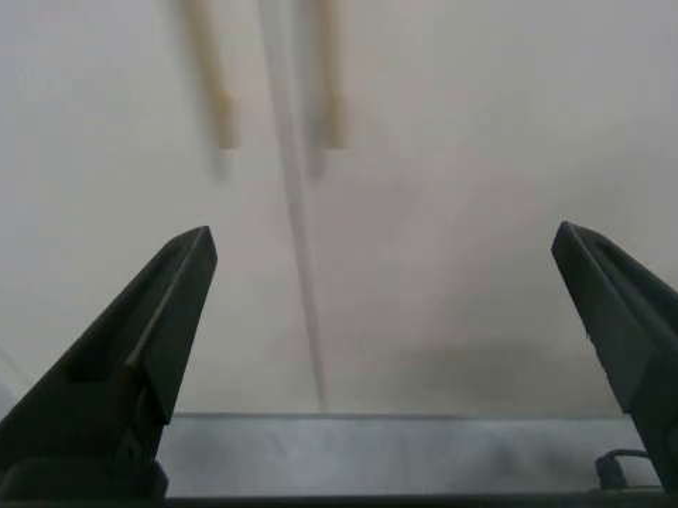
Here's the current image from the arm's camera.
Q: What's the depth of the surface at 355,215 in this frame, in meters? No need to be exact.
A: Somewhere near 0.41 meters.
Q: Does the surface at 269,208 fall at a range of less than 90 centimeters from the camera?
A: yes
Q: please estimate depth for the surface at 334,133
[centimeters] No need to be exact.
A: Roughly 35 centimeters.
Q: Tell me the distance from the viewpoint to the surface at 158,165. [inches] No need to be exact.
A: It's about 15 inches away.
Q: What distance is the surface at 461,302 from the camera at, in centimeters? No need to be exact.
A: I'd say 48 centimeters.
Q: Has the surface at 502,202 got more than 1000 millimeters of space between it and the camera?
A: no
